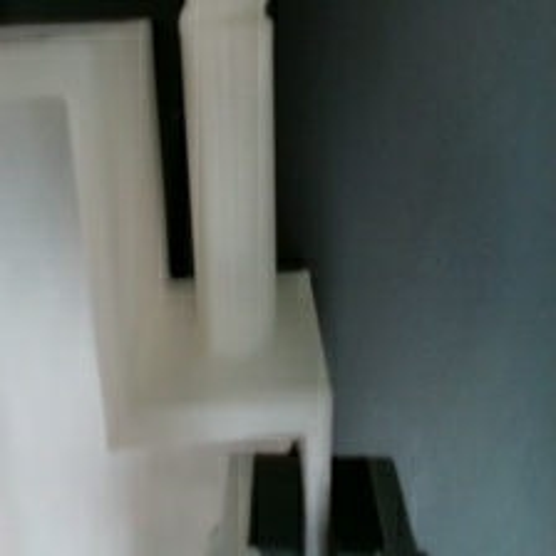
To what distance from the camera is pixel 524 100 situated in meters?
0.084

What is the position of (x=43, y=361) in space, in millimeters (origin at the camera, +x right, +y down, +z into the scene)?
(-49, 10, 81)

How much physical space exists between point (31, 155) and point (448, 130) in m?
0.083

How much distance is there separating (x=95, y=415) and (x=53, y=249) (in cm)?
2.1

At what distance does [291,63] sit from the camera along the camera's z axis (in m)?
0.079

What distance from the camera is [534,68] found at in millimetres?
83

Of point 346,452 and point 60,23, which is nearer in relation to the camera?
point 60,23

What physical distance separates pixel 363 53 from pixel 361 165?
0.013 m

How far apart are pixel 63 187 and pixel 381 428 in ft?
0.254

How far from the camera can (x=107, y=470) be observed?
86 mm

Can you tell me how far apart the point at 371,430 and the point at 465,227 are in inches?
1.40

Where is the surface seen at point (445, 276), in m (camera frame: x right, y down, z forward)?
(0.038, 0.000, 0.092)

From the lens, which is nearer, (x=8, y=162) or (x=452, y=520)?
(x=8, y=162)

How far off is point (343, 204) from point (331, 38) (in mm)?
20

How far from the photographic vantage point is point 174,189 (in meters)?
0.077

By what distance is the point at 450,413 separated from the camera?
0.328 ft

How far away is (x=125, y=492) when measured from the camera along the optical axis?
0.088 m

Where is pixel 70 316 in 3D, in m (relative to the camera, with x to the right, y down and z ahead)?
(-0.043, 0.005, 0.079)

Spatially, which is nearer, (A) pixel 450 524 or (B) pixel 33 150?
(B) pixel 33 150

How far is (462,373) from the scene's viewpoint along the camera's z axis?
98mm

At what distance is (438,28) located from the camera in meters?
0.080
